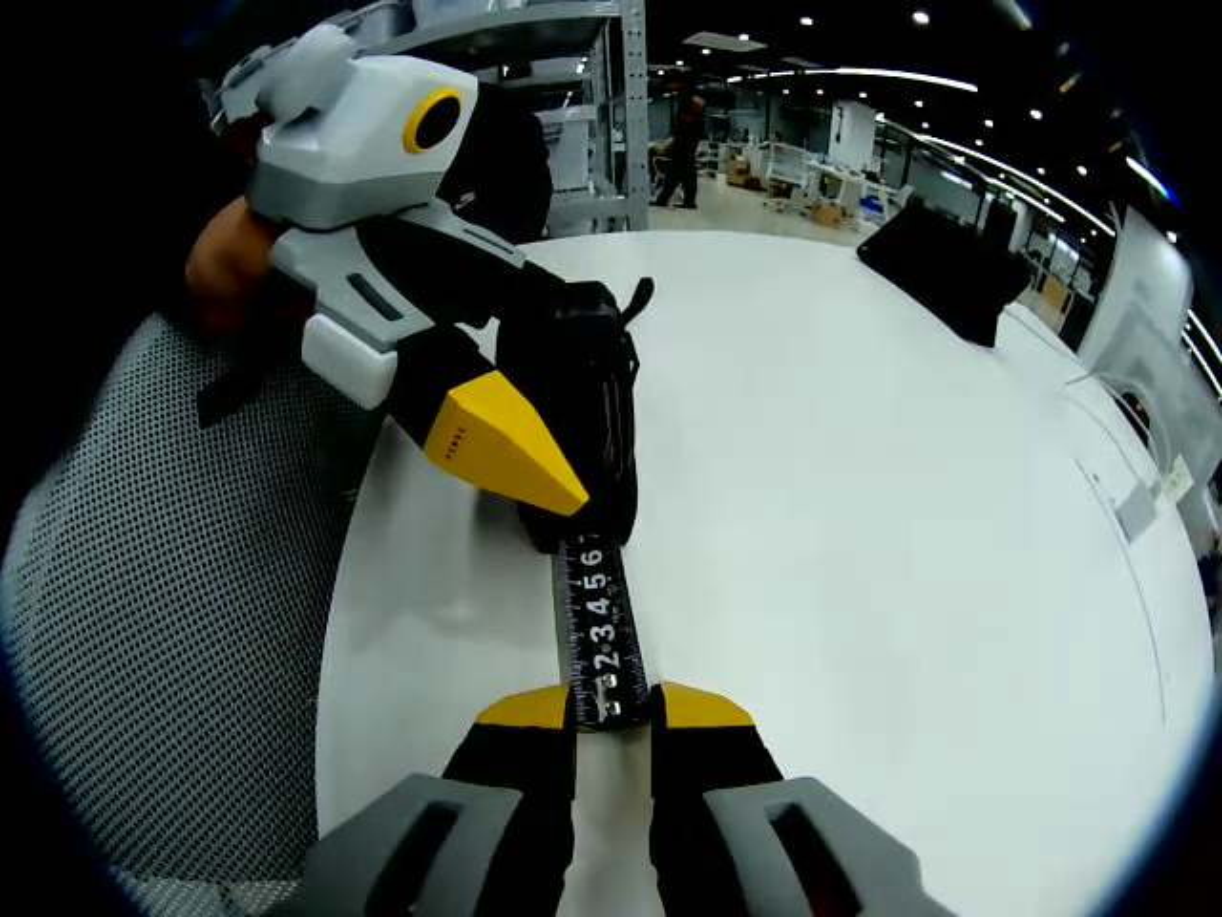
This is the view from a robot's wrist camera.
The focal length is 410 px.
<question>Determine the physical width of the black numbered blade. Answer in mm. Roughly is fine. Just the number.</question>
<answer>22</answer>
